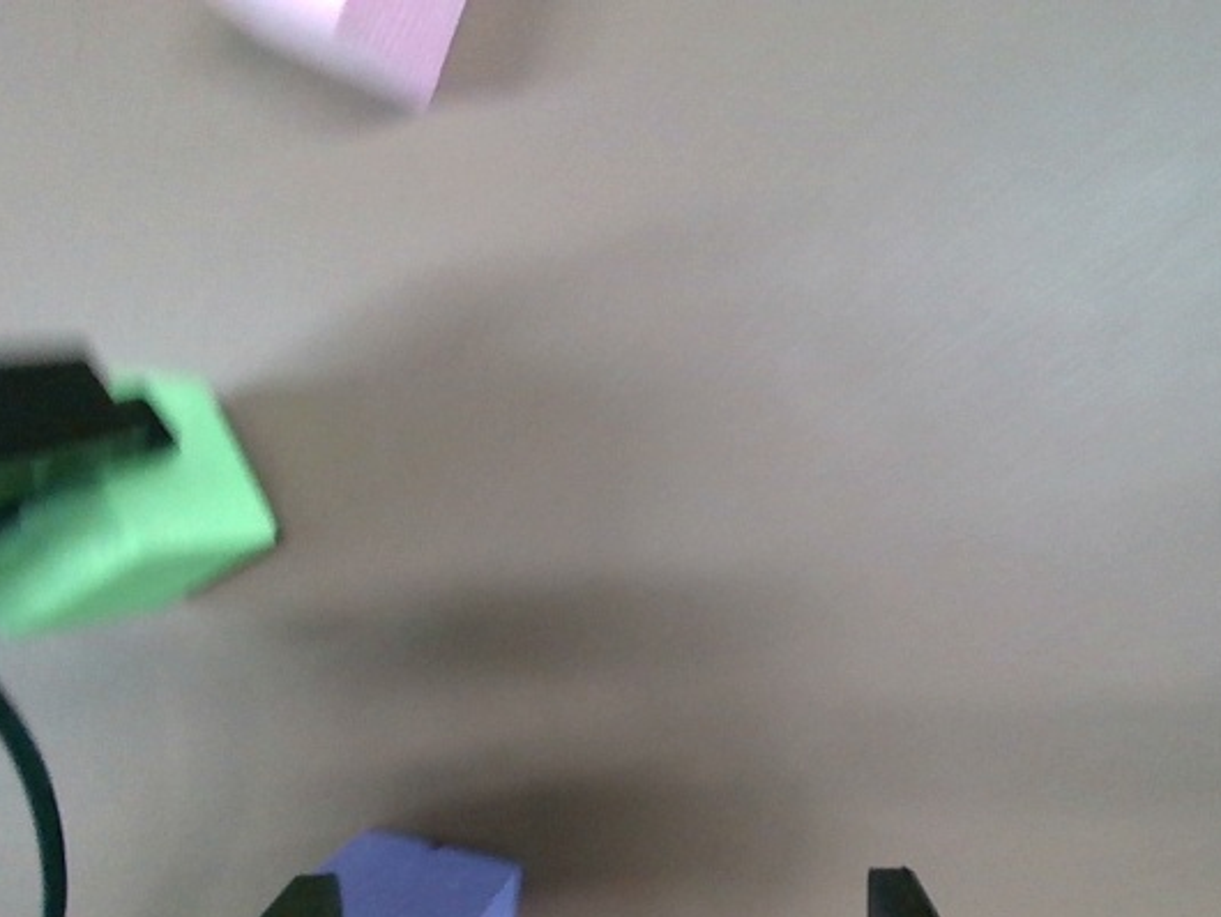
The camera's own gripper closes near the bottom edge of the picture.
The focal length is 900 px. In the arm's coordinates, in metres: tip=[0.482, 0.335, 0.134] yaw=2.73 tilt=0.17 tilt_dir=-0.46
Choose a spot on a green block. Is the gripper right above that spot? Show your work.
Green block: pixel (120, 542)
Going straight down, the gripper lands at: (700, 689)
Gap right in the image ~ -0.145 m
Gap up in the image ~ 0.057 m
Image right, in the arm's axes = (cos(yaw), sin(yaw)) = (cos(2.73), sin(2.73)) = (-0.916, 0.400)
Image up, in the arm's axes = (-sin(yaw), cos(yaw)) = (-0.400, -0.916)
Move = gap right * image right + gap up * image up = -0.145 * (-0.916, 0.400) + 0.057 * (-0.400, -0.916) = (0.110, -0.110) m
Target = tip + move = (0.482, 0.335) + (0.110, -0.110) = (0.592, 0.225) m
Length of the move = sqrt(0.110**2 + (-0.110)**2) = 0.156 m
Lined up (within 0.02 m)? 0.156 >= 0.02, so no
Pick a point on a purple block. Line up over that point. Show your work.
Purple block: pixel (427, 908)
Going straight down, the gripper lands at: (700, 689)
Gap right in the image ~ -0.078 m
Gap up in the image ~ -0.058 m
Image right, in the arm's axes = (cos(yaw), sin(yaw)) = (cos(2.73), sin(2.73)) = (-0.916, 0.400)
Image up, in the arm's axes = (-sin(yaw), cos(yaw)) = (-0.400, -0.916)
Move = gap right * image right + gap up * image up = -0.078 * (-0.916, 0.400) + (-0.058) * (-0.400, -0.916) = (0.095, 0.022) m
Target = tip + move = (0.482, 0.335) + (0.095, 0.022) = (0.577, 0.357) m
Length of the move = sqrt(0.095**2 + 0.022**2) = 0.098 m
Lined up before the move (within 0.02 m)? 0.098 >= 0.02, so no
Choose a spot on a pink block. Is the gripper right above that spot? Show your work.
Pink block: pixel (388, 47)
Going straight down, the gripper lands at: (700, 689)
Gap right in the image ~ -0.086 m
Gap up in the image ~ 0.199 m
Image right, in the arm's axes = (cos(yaw), sin(yaw)) = (cos(2.73), sin(2.73)) = (-0.916, 0.400)
Image up, in the arm's axes = (-sin(yaw), cos(yaw)) = (-0.400, -0.916)
Move = gap right * image right + gap up * image up = -0.086 * (-0.916, 0.400) + 0.199 * (-0.400, -0.916) = (-0.001, -0.217) m
Target = tip + move = (0.482, 0.335) + (-0.001, -0.217) = (0.481, 0.118) m
Length of the move = sqrt((-0.001)**2 + (-0.217)**2) = 0.217 m
Lined up (within 0.02 m)? 0.217 >= 0.02, so no
